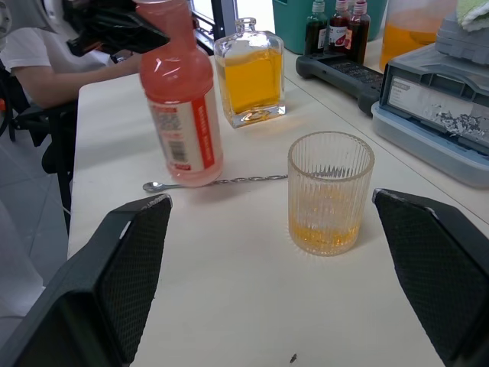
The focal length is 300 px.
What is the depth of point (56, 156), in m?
0.965
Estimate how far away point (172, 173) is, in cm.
30.5
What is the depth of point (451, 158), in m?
0.323
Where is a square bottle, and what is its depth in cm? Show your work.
Location: (250, 73)
Edges: (243, 17), (260, 121)
Apparent span = √((260 − 243)² + (121 − 17)²) = 105 px
Physical span ≈ 14.4 cm
Depth = focal length × physical span / apparent span = 300 × 14.4 / 105 = 41.1 cm
